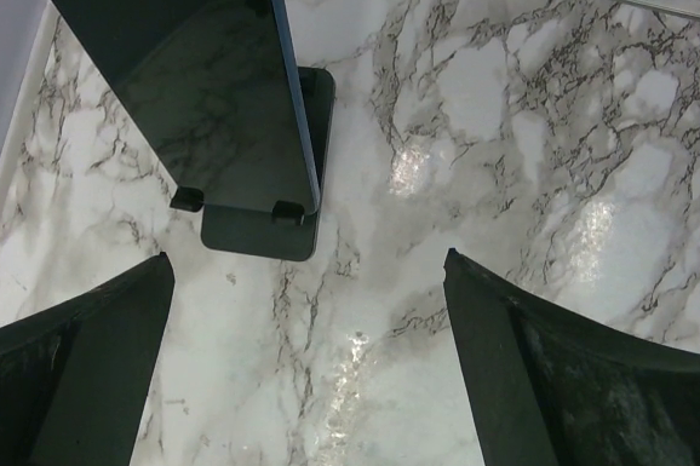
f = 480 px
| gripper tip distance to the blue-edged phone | 8 centimeters |
